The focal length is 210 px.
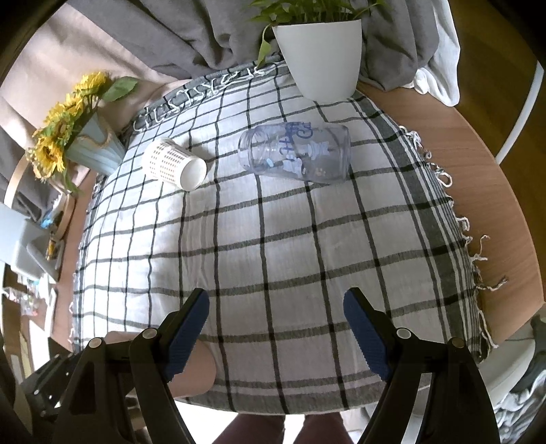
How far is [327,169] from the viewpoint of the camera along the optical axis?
0.648 feet

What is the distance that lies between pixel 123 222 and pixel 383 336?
41.5 cm

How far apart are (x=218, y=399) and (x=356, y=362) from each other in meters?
0.154

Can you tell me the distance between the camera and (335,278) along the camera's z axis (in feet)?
0.650

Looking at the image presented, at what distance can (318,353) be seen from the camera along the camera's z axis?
0.174 m

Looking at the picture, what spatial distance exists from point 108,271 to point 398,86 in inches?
25.63

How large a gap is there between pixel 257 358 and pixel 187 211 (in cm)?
21.3

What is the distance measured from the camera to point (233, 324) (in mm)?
206

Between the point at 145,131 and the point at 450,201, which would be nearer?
the point at 450,201

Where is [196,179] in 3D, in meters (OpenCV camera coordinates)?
(-0.116, -0.080, 0.283)

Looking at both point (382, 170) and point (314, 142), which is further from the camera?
point (382, 170)

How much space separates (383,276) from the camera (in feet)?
0.610

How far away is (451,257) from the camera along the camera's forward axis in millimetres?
168

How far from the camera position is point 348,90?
282 mm

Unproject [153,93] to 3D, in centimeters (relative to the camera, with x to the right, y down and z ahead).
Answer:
(-33.6, -38.6, 40.4)

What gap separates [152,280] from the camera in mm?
252

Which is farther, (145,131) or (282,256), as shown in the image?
(145,131)

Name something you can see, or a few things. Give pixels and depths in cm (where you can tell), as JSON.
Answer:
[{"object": "clear plastic jar", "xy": [297, 154]}, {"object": "white plant pot", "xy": [321, 51]}, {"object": "patterned paper cup", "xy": [172, 168], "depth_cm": 25.4}, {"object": "blue sunflower pot", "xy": [96, 147]}]
